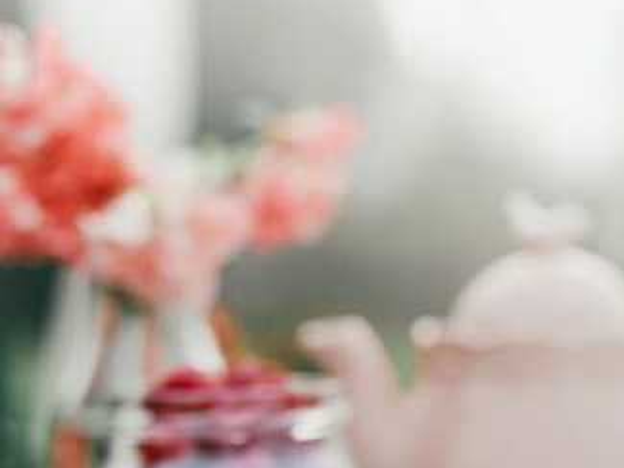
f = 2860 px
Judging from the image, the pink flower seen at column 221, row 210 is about 0.124 m long.
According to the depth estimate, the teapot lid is 1.173 m from the camera.
